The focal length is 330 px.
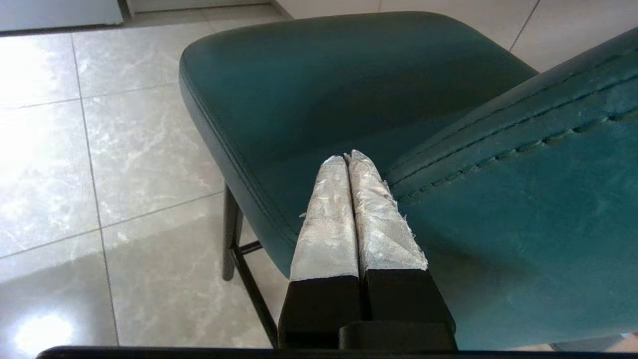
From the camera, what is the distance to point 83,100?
1.128 metres

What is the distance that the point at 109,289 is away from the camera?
0.729m

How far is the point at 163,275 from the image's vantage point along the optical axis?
768mm

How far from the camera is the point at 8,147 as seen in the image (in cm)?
95.1

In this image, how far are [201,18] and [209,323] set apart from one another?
4.920 feet

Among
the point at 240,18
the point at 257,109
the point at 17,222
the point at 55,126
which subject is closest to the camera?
the point at 257,109

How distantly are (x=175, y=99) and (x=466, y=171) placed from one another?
125.7 centimetres

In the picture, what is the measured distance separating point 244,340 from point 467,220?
68.3 cm

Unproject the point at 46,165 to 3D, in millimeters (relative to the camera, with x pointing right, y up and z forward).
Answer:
(-792, 51, 927)

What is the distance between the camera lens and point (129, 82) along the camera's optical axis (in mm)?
1228

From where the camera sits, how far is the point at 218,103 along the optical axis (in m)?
0.270

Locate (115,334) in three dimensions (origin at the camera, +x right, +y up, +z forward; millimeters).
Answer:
(-429, -320, 674)

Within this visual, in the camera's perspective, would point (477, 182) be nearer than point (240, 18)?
Yes

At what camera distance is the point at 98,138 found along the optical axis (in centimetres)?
102.2

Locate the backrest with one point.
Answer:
[524, 200]

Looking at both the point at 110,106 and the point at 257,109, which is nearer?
the point at 257,109

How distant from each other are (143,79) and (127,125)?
274mm

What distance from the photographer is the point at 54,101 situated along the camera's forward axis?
1.105 metres
